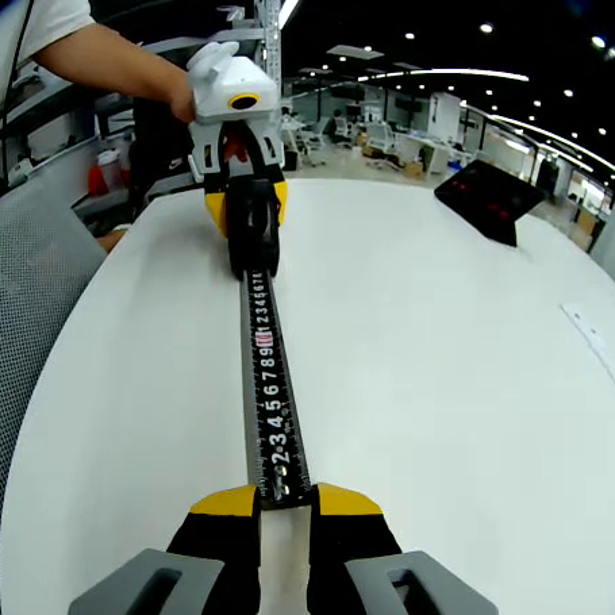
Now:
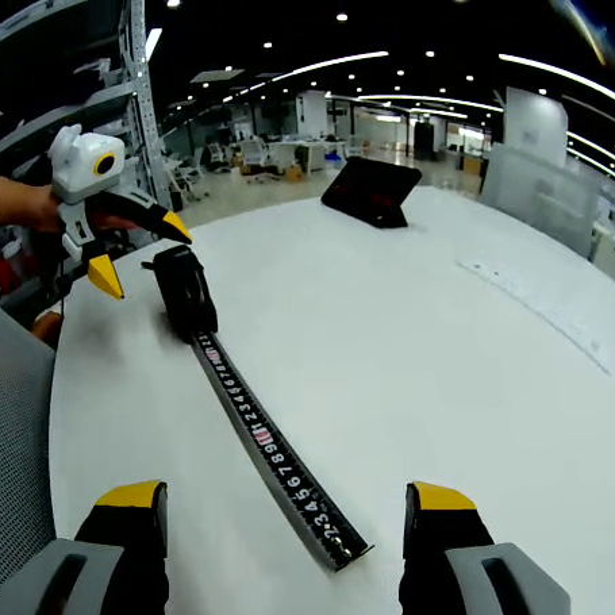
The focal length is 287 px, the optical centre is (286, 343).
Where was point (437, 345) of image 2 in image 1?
[514, 383]
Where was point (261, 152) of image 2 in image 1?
[386, 139]
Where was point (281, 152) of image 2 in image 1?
[407, 145]
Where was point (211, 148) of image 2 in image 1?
[338, 121]
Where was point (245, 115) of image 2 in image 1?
[377, 99]
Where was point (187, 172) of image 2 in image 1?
[308, 136]
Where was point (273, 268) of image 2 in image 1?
[363, 236]
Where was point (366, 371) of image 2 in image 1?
[428, 380]
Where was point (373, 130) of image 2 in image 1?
[501, 153]
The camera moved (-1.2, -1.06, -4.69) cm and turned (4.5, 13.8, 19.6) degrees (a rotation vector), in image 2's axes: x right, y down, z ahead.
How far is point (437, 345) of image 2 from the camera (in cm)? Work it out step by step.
In image 1: (514, 383)
Lens distortion: too large to triangulate
Estimated depth ≈ 25.5 cm
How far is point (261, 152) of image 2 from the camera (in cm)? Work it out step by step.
In image 1: (386, 139)
Lens distortion: too large to triangulate
Estimated depth ≈ 402.3 cm
